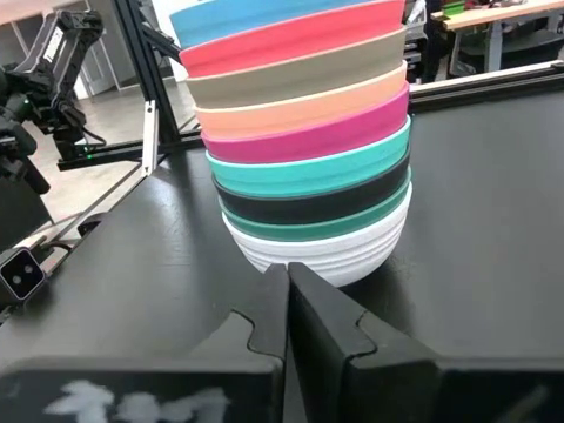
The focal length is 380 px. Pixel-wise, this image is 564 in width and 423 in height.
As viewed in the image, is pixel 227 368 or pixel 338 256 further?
pixel 338 256

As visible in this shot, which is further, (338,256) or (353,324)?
(338,256)

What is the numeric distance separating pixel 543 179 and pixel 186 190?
44.4 cm

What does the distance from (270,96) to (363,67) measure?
5.2 cm

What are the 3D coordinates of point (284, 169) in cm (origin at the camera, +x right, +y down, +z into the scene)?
(0.1, -2.5, 23.0)

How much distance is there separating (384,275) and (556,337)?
117mm

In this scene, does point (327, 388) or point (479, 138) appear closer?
point (327, 388)

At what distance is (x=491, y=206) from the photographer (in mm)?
386

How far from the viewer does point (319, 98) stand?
0.210m

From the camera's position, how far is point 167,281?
1.225 feet

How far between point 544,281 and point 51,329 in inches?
16.40

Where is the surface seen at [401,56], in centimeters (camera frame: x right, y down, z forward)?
(7.1, -9.3, 23.3)

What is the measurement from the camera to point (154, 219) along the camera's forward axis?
504mm

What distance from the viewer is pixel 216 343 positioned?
6.1 cm

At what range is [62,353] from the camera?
0.308 metres

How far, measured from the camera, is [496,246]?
1.094 ft

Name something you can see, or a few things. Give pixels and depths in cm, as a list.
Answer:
- bowls (304, 153): 22.4 cm

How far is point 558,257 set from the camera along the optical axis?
0.309 meters
